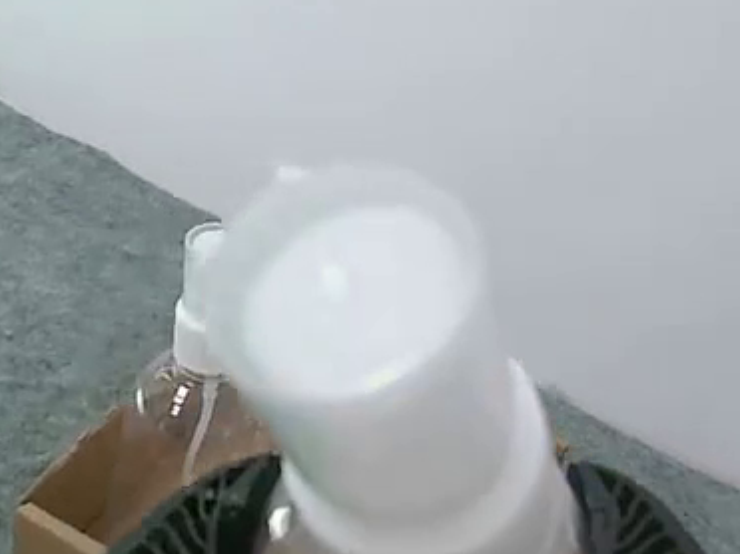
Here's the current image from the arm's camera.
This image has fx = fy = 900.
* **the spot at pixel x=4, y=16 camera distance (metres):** 0.642
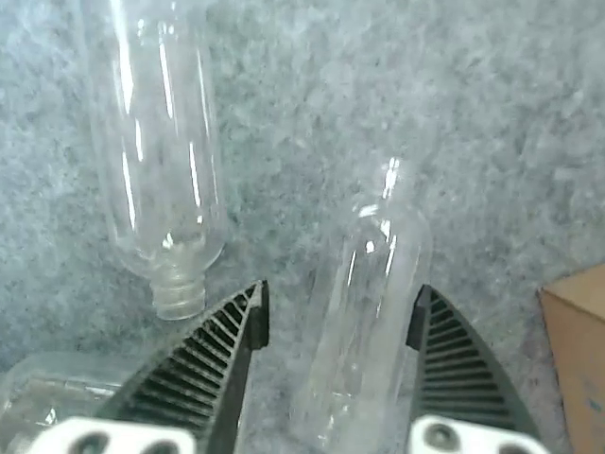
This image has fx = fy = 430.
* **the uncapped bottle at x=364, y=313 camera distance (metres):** 0.193
